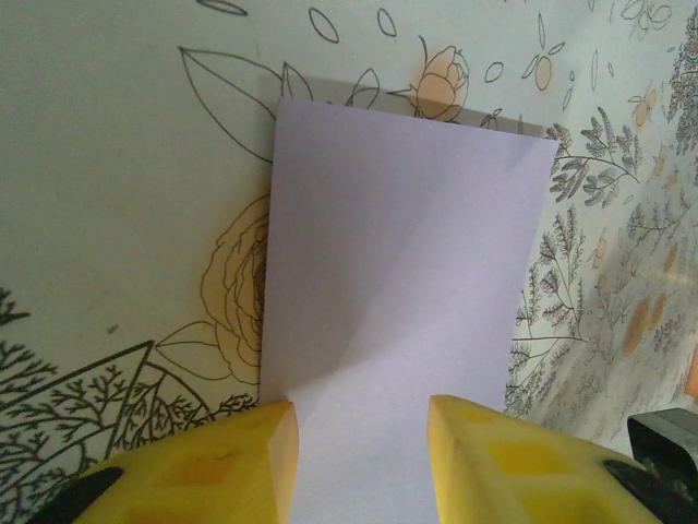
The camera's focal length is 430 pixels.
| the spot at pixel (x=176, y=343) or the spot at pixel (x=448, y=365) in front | the spot at pixel (x=176, y=343) |
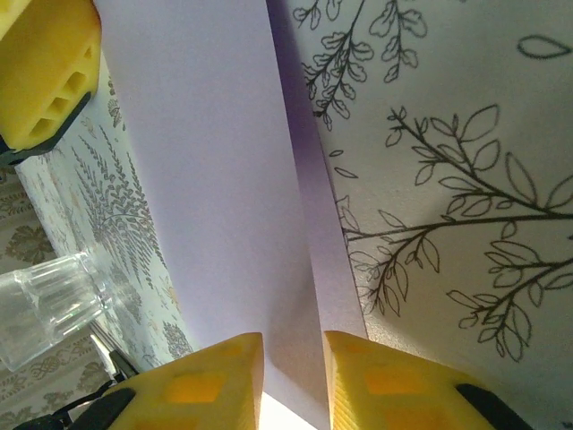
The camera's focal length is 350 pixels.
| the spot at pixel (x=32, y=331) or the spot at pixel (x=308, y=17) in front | the spot at pixel (x=308, y=17) |
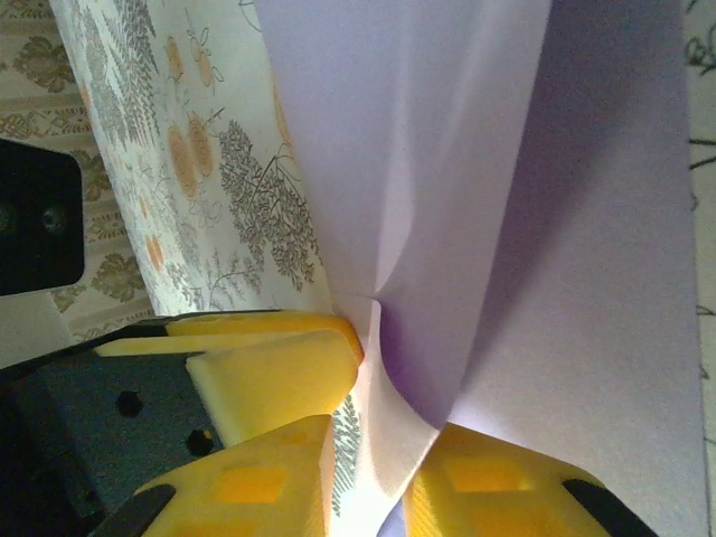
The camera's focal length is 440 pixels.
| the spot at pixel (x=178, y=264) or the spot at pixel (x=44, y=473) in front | the spot at pixel (x=44, y=473) |
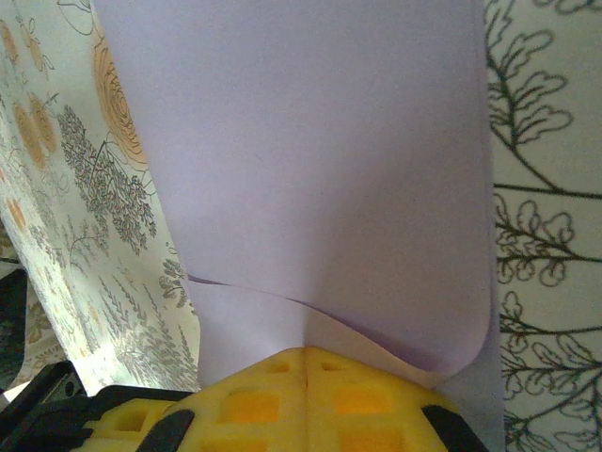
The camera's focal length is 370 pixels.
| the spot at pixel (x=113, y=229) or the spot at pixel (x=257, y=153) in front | the spot at pixel (x=257, y=153) |
